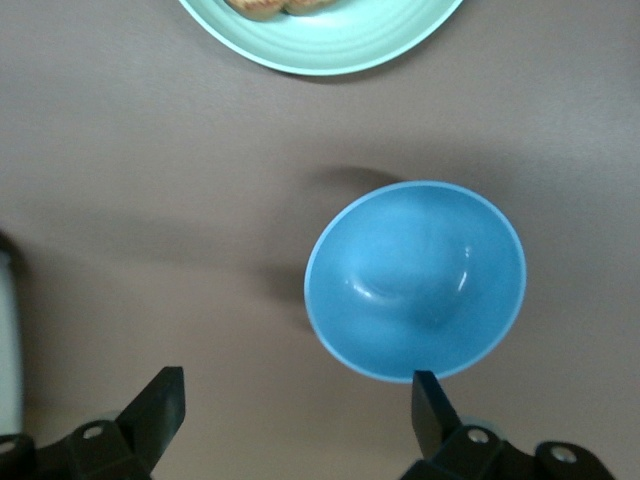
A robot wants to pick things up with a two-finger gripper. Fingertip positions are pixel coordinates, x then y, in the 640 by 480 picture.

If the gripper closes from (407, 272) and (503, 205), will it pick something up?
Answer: Yes

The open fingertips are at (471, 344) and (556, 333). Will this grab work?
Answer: No

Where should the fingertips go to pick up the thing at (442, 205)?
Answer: [[405, 270], [514, 220]]

